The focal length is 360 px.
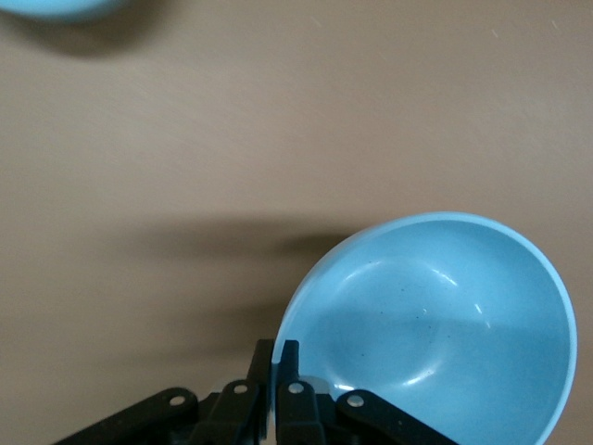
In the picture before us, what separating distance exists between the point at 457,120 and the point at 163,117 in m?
0.23

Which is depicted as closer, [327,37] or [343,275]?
[343,275]

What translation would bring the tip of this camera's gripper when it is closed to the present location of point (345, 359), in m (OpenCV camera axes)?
(0.033, 0.004, 0.015)

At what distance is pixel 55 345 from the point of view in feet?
0.83

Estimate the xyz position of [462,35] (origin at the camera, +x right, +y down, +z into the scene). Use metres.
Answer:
(0.128, -0.150, 0.279)

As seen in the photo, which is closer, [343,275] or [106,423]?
[106,423]

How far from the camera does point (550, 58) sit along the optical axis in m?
0.30

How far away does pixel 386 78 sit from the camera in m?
0.27

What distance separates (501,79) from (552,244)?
0.517 ft

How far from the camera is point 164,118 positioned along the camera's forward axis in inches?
9.60

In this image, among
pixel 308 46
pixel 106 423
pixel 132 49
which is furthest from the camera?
pixel 308 46

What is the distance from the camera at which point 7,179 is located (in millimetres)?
231

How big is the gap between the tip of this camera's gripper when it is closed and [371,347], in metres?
0.05

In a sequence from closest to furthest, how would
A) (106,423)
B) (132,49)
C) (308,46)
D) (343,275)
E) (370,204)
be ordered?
(106,423) → (343,275) → (132,49) → (308,46) → (370,204)

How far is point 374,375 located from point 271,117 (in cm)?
18.2

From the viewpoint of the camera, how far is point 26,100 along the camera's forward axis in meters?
0.23

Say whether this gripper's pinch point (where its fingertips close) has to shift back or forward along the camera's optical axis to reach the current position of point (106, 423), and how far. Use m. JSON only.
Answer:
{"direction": "back", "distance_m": 0.065}

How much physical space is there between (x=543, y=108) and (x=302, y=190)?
0.727ft

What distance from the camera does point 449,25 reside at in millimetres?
276

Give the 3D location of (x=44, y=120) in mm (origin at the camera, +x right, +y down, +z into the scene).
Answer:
(-165, -69, 229)

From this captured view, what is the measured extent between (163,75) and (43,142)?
0.292 ft

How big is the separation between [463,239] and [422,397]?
8.8 centimetres

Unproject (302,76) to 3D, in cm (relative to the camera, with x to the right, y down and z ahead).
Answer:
(0.2, -10.8, 25.9)

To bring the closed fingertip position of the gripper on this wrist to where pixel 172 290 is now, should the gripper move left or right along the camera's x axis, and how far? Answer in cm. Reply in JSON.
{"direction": "left", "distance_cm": 8.3}

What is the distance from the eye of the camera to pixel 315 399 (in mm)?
115

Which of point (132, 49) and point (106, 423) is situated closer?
point (106, 423)

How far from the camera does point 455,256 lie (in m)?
0.16
